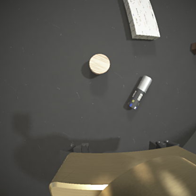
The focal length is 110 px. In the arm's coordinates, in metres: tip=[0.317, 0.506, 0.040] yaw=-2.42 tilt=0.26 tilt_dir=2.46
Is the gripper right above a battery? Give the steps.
Battery: pixel (140, 92)
Spot straight below the gripper: (112, 129)
Offset right in the image: about 0.045 m
Offset up in the image: about 0.079 m
Image right, in the arm's axes = (cos(yaw), sin(yaw)) = (cos(-2.42), sin(-2.42)) = (-0.751, -0.661)
Image up, in the arm's axes = (-sin(yaw), cos(yaw)) = (0.661, -0.751)
Move = offset right * image right + offset up * image up = 0.045 * (-0.751, -0.661) + 0.079 * (0.661, -0.751) = (0.018, -0.089) m
Goal = tip + move = (0.317, 0.506) + (0.018, -0.089) = (0.335, 0.417) m
Length of the move = sqrt(0.018^2 + (-0.089)^2) = 0.091 m
Lined up (within 0.02 m)? 0.091 >= 0.02, so no
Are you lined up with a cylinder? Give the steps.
Cylinder: pixel (99, 64)
Spot straight below the gripper: (112, 129)
Offset right in the image: about -0.030 m
Offset up in the image: about 0.124 m
Image right, in the arm's axes = (cos(yaw), sin(yaw)) = (cos(-2.42), sin(-2.42)) = (-0.751, -0.661)
Image up, in the arm's axes = (-sin(yaw), cos(yaw)) = (0.661, -0.751)
Move = offset right * image right + offset up * image up = -0.030 * (-0.751, -0.661) + 0.124 * (0.661, -0.751) = (0.104, -0.073) m
Goal = tip + move = (0.317, 0.506) + (0.104, -0.073) = (0.421, 0.433) m
Length of the move = sqrt(0.104^2 + (-0.073)^2) = 0.127 m
Lined up (within 0.02 m)? 0.127 >= 0.02, so no
